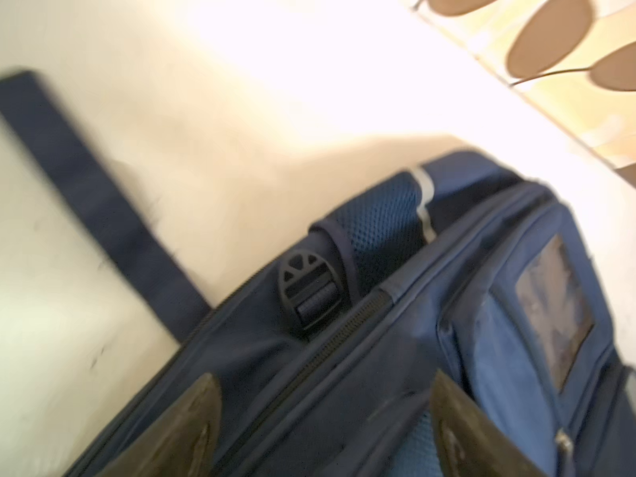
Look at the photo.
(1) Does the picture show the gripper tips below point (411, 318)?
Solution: yes
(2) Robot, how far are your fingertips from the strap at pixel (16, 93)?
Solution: 19.5 cm
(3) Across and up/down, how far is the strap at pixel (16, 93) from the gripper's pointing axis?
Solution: 15.3 cm to the left / 8.8 cm up
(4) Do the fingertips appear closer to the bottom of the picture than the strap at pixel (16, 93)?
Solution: yes
